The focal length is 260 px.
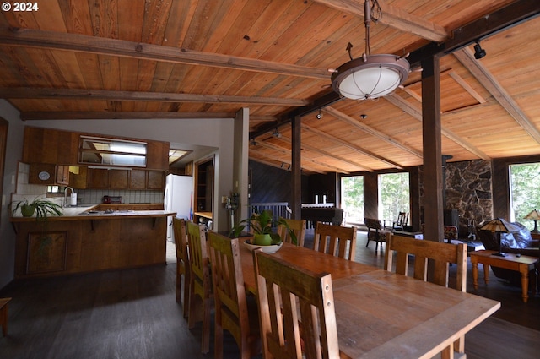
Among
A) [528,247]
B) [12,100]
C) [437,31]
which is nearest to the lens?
[437,31]

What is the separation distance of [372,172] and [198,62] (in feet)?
27.7

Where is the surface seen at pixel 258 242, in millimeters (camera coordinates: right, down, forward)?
(-100, 546, 2244)

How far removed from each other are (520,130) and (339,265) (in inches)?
216

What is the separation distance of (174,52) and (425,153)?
110 inches

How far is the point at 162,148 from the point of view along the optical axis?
4723 millimetres

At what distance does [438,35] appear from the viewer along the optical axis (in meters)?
2.51

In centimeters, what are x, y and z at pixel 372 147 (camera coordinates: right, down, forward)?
(283, -88, 708)

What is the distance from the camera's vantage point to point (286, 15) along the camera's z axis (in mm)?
2164

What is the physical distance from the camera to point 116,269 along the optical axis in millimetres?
4066

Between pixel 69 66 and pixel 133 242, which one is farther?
pixel 133 242

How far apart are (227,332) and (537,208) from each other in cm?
730

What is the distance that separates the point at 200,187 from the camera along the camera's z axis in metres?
7.41

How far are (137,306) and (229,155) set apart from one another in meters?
3.01

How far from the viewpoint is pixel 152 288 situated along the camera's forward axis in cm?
339

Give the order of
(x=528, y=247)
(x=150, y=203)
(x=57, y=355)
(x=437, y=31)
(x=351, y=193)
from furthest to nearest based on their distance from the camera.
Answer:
(x=351, y=193) → (x=150, y=203) → (x=528, y=247) → (x=437, y=31) → (x=57, y=355)

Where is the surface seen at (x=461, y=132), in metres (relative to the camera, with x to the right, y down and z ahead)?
(4.03, -0.99, 5.39)

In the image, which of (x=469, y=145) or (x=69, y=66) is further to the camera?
(x=469, y=145)

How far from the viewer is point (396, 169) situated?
8.81m

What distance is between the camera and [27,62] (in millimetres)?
2430

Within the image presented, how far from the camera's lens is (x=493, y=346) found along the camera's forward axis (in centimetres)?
220

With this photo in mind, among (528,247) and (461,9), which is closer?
(461,9)

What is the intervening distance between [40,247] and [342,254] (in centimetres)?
411
